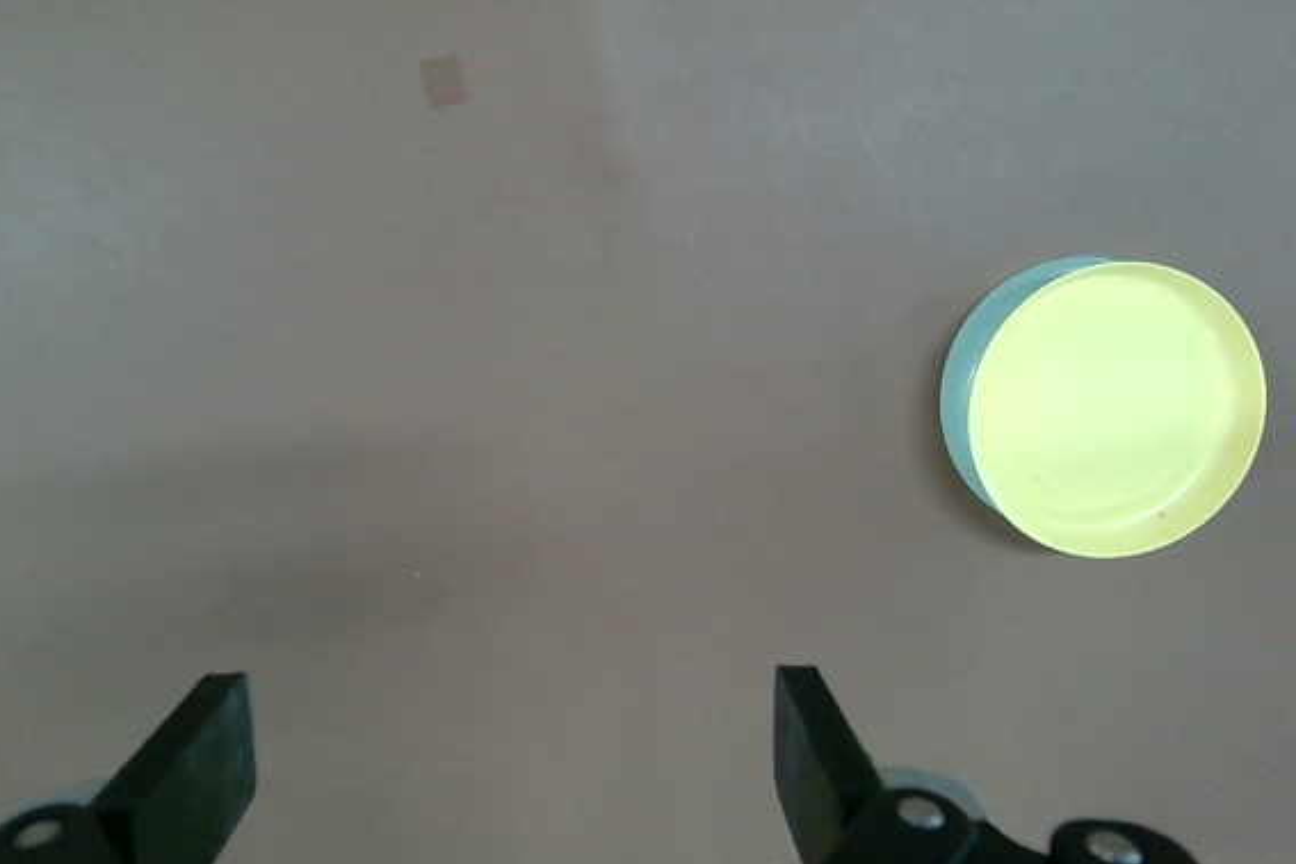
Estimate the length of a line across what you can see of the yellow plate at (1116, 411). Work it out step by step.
Physical size ≈ 18.4 cm
Edges: (1116, 263), (1116, 555)
Size in pixels = 555 − 263 = 292 px
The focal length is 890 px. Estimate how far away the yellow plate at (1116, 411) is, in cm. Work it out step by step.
Depth = focal length × physical size ÷ size in pixels = 890 × 18.4 ÷ 292 = 56.1 cm
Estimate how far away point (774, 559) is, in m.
0.58
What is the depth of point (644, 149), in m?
0.55
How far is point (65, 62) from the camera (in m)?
0.55
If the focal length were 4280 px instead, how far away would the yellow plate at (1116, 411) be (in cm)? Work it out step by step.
Depth = focal length × physical size ÷ size in pixels = 4280 × 18.4 ÷ 292 = 269.7 cm
